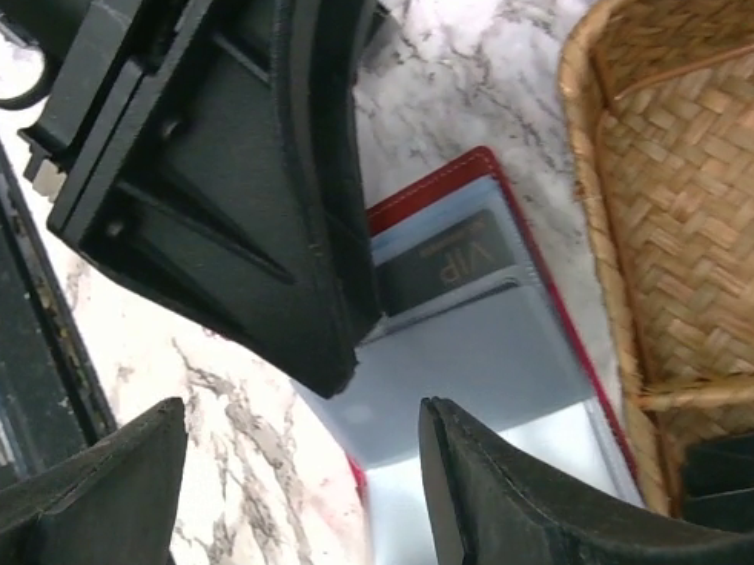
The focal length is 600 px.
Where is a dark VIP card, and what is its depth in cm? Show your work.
Pixel: (466, 252)
Edge pixels: (429, 238), (451, 289)
Span in the image = √((451 - 429)² + (289 - 238)²) = 56 px
Physical span ≈ 2.1 cm
Depth = focal length × physical span / span in the image = 600 × 2.1 / 56 = 22.5 cm
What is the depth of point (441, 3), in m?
0.234
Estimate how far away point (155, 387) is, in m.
0.314
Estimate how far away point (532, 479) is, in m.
0.091
